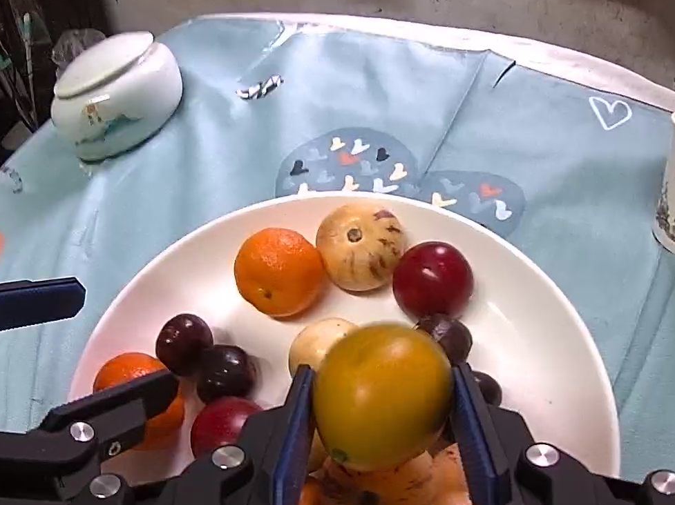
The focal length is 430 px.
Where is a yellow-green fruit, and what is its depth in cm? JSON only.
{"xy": [382, 392], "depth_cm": 9.2}
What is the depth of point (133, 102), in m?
0.29
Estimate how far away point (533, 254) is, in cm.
23.9
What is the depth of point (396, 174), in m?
0.29
